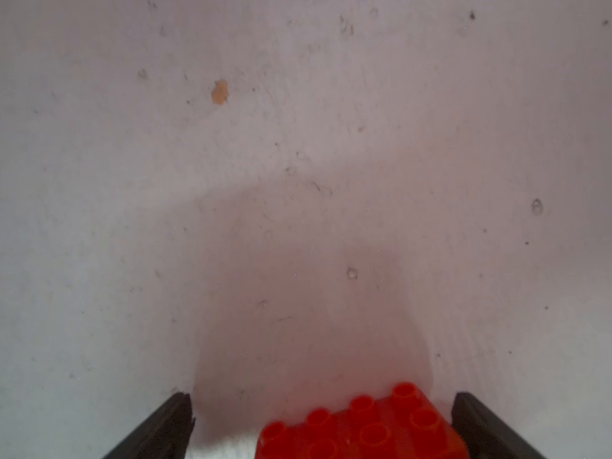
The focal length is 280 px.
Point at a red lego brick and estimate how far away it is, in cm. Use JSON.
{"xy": [380, 450], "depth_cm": 7.7}
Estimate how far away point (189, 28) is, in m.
0.10
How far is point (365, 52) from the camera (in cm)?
10.1
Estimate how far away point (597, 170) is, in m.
0.11
